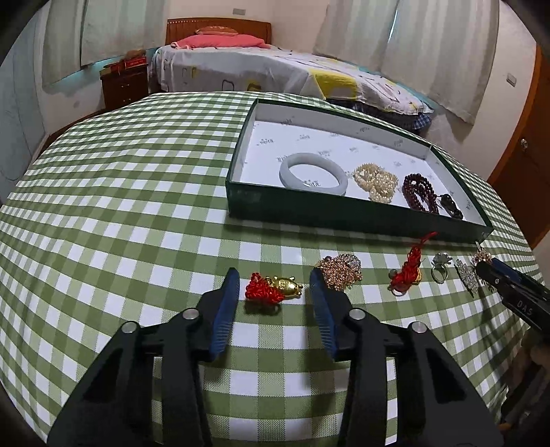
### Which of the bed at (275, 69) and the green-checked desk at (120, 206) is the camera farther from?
Given the bed at (275, 69) and the green-checked desk at (120, 206), the farther one from the lens is the bed.

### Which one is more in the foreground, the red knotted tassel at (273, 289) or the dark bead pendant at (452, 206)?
Comparing the red knotted tassel at (273, 289) and the dark bead pendant at (452, 206), the smaller distance from the camera belongs to the red knotted tassel.

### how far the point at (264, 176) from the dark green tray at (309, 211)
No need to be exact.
The distance separating the point at (264, 176) and the dark green tray at (309, 211) is roughly 68 mm.

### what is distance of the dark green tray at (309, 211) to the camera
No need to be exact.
In this image, the depth of the dark green tray at (309, 211) is roughly 152 mm.

